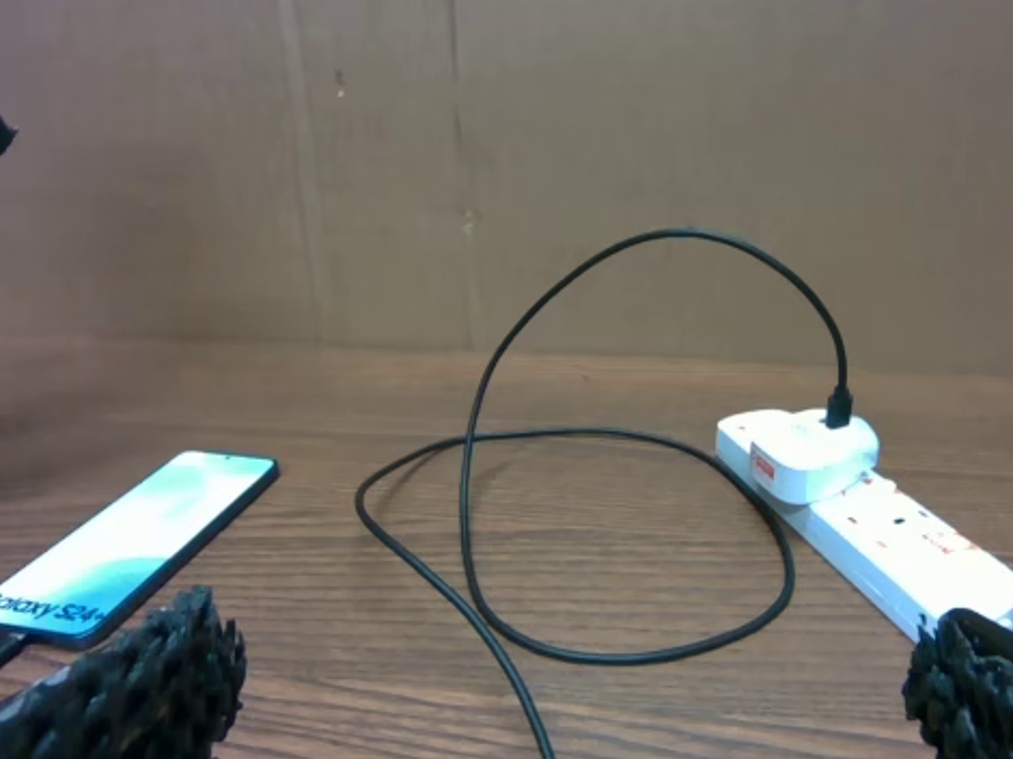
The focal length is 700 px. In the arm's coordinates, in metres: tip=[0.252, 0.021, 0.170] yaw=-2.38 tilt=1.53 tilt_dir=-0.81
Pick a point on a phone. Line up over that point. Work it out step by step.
Phone: at (70, 596)
Spot straight below the gripper: below the image
Error right in the image ≈ -0.263 m
Error up in the image ≈ 0.192 m
Image right, in the arm's axes = (cos(yaw), sin(yaw)) = (cos(-2.38), sin(-2.38)) = (-0.724, -0.690)
Image up, in the arm's axes = (-sin(yaw), cos(yaw)) = (0.690, -0.724)
Move = error right × image right + error up × image up = -0.263 × (-0.724, -0.690) + 0.192 × (0.690, -0.724) = (0.323, 0.042) m
Goal = tip + move = (0.252, 0.021) + (0.323, 0.042) = (0.575, 0.063) m
Distance to move = √(0.323² + 0.042²) = 0.326 m
Lined up before moving (within 0.02 m)? 0.326 ≥ 0.02, so no
